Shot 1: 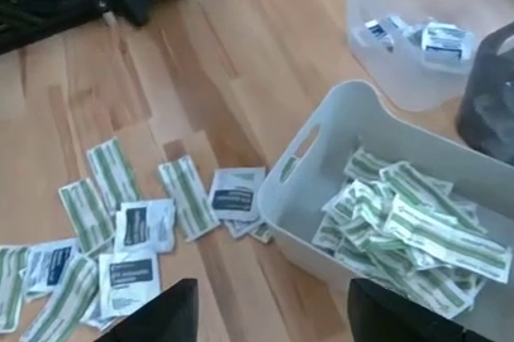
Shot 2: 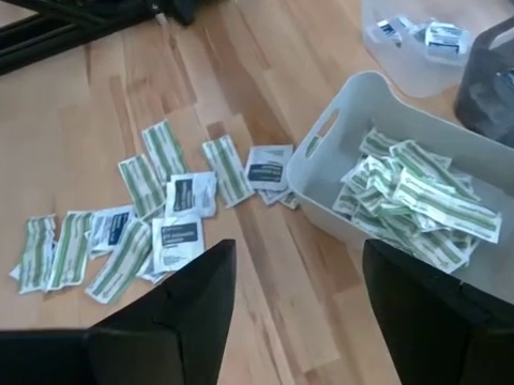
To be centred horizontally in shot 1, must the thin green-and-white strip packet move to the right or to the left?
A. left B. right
B
